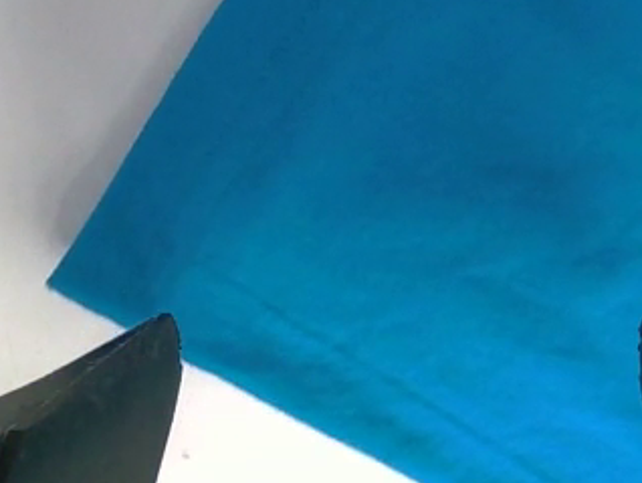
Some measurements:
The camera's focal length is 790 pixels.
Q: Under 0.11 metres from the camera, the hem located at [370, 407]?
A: No.
